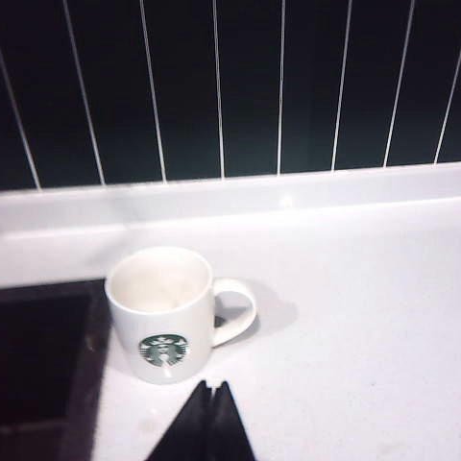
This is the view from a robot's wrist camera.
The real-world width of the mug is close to ten centimetres.
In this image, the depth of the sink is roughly forty-three centimetres.
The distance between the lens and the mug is thirty-three centimetres.
